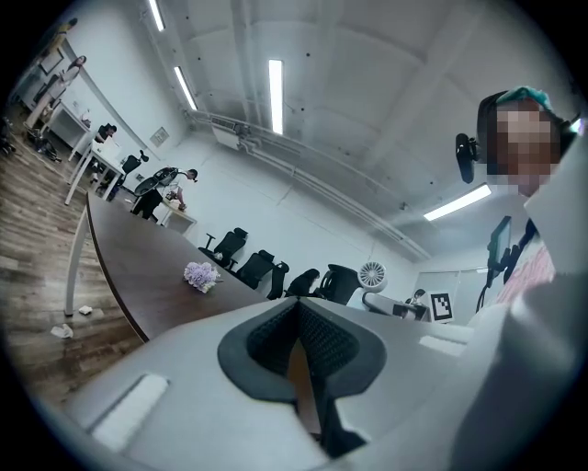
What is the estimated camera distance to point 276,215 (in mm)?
3112

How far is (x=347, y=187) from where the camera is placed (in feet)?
10.925

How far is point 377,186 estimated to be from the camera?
294.9 cm

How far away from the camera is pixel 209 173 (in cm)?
328.9

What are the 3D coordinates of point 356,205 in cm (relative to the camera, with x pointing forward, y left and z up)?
(265.4, -121.7, 50.8)

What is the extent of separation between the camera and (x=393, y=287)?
2.858 m

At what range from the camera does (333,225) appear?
3.162 m

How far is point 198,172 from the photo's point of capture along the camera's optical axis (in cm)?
326.4

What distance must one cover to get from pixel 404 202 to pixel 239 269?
3311 millimetres

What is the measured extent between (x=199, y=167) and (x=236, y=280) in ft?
13.028

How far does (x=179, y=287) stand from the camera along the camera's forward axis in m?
0.402

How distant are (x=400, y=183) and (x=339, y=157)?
1.563 meters

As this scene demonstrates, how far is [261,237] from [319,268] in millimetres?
1396

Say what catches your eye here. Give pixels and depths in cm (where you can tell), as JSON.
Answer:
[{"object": "dark tabletop", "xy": [148, 277]}, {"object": "fan", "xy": [372, 275], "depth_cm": 26.3}]

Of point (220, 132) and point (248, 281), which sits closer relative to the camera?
point (248, 281)

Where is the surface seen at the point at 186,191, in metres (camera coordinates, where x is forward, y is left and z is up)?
(3.082, 2.937, 1.042)

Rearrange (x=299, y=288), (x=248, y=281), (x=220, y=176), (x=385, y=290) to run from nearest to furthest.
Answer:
(x=299, y=288) → (x=248, y=281) → (x=385, y=290) → (x=220, y=176)

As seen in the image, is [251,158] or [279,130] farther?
[251,158]
